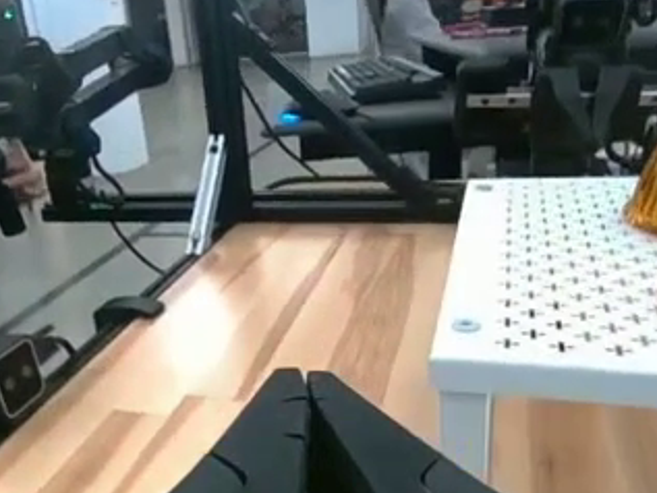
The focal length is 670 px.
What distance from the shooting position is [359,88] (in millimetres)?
1150

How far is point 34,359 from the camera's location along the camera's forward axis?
1.452ft

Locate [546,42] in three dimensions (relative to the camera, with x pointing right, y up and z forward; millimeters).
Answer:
(168, 160, 566)

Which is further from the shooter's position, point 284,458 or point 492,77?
point 492,77

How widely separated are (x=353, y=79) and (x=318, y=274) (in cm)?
67.5

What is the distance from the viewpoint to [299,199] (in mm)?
851

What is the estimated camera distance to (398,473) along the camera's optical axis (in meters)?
0.070

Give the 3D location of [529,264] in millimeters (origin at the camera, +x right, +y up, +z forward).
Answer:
(80, -8, 285)

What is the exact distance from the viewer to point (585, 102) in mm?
522

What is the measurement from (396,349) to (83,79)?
0.605 meters

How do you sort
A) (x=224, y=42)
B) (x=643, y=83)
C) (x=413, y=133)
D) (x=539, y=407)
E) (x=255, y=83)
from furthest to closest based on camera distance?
(x=413, y=133)
(x=255, y=83)
(x=224, y=42)
(x=643, y=83)
(x=539, y=407)

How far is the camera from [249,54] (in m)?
0.752

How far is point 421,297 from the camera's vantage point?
1.943ft

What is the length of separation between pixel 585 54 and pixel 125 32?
0.652 metres

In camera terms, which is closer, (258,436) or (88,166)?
(258,436)

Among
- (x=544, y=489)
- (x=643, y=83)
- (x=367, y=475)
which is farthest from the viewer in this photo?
(x=643, y=83)

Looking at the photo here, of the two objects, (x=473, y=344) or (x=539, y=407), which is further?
(x=539, y=407)

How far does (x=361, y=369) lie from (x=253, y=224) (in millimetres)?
378

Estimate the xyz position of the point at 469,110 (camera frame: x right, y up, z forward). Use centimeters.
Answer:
(11.2, 11.0, 57.5)

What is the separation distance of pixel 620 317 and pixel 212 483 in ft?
0.666

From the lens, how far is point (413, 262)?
0.668m

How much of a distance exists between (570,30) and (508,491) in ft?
1.178

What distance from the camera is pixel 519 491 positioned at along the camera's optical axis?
0.355 meters
